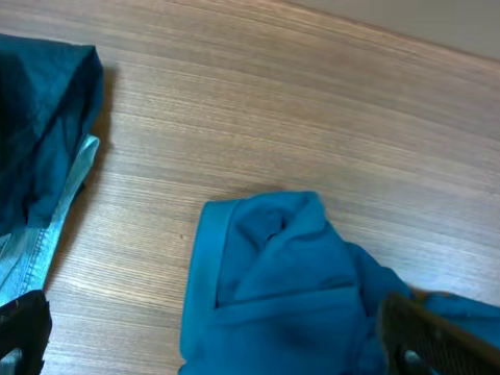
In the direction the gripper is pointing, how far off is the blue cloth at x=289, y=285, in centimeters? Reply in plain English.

The axial distance from the jaws to the blue cloth at x=289, y=285 is 21.0 centimeters.

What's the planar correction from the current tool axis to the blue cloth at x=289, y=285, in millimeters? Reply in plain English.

To line the gripper up with the blue cloth at x=289, y=285 in its own frame, it should move 79 millimeters to the right and 182 millimeters down.

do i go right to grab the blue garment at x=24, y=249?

No.

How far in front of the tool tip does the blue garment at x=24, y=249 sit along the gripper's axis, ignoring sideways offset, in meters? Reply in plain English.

Looking down the gripper's axis, the fingertips are behind the blue garment at x=24, y=249 by 0.204 meters.

